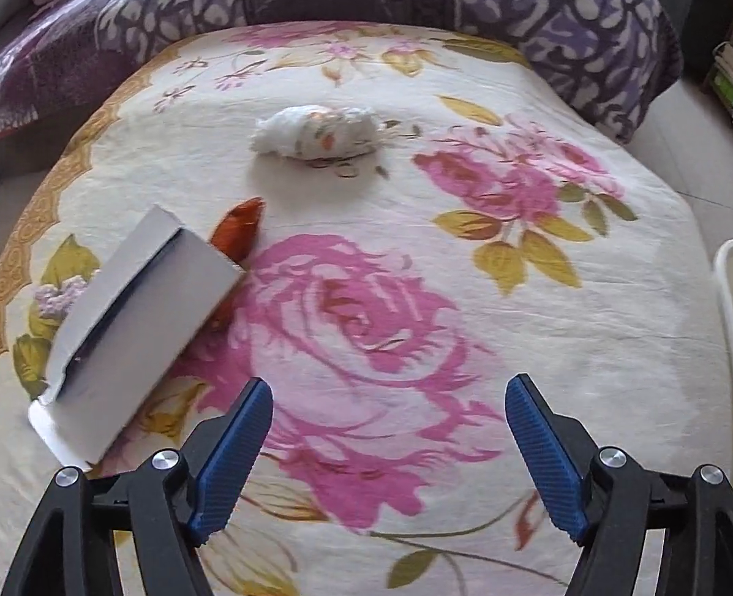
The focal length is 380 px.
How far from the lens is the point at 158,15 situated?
36.4 centimetres

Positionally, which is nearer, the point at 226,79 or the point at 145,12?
the point at 226,79

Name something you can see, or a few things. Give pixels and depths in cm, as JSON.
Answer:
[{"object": "flowered cotton cloth", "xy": [458, 261], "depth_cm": 20.2}]

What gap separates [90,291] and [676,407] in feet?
1.089

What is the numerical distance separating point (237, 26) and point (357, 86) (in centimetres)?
27.5

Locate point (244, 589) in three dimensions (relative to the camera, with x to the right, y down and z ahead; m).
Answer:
(-0.062, 0.143, 0.137)

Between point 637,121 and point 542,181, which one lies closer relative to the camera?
point 542,181

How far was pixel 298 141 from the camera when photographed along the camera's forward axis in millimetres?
223

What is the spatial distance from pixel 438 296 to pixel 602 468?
0.135 m

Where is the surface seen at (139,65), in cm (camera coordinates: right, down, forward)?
(-36.5, -35.9, 43.2)

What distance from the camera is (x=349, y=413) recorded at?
17.3cm

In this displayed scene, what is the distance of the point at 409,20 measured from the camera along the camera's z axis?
35.4 cm

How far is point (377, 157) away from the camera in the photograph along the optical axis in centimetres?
23.9

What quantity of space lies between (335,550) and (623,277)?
0.215m

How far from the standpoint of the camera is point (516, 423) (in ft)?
0.346

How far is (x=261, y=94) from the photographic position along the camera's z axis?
269 mm

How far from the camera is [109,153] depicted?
0.279 m

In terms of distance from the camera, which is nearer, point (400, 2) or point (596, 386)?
point (596, 386)
